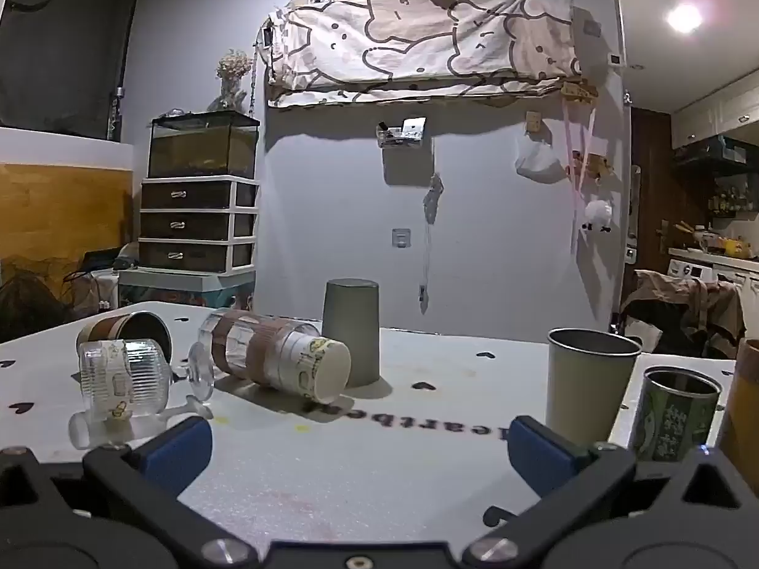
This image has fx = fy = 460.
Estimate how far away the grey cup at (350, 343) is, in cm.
52.4
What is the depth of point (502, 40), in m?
1.154
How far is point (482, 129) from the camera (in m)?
1.249
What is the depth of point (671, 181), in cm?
284.5
